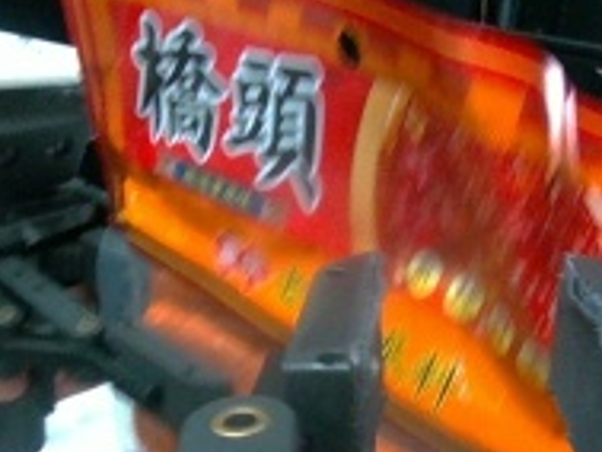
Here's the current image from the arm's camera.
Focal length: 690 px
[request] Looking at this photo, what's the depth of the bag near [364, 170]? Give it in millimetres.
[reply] About 167 mm
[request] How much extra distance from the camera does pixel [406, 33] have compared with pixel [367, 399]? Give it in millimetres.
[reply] About 73 mm
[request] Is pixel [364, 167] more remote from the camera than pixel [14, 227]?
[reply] Nope
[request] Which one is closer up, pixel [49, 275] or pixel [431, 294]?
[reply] Pixel [431, 294]
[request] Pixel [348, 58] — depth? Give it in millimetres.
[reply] About 162 mm
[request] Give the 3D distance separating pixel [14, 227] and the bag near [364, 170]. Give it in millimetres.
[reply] About 135 mm
